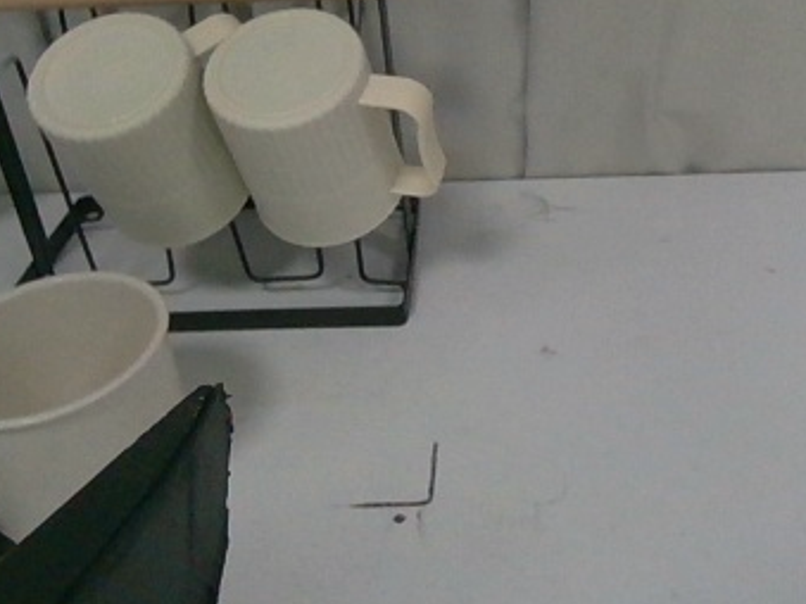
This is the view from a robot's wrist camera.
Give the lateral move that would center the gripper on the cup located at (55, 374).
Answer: left 8.2 inches
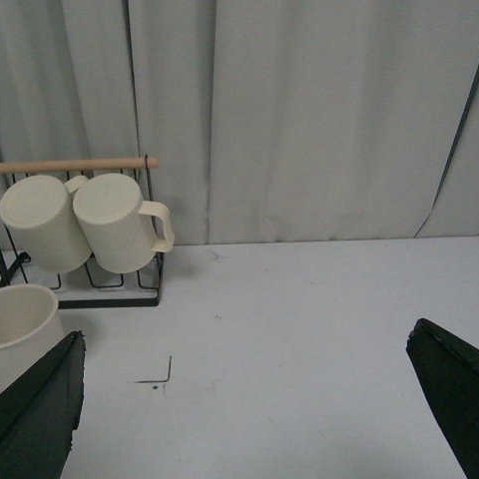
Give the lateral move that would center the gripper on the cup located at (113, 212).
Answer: left 3.9 inches
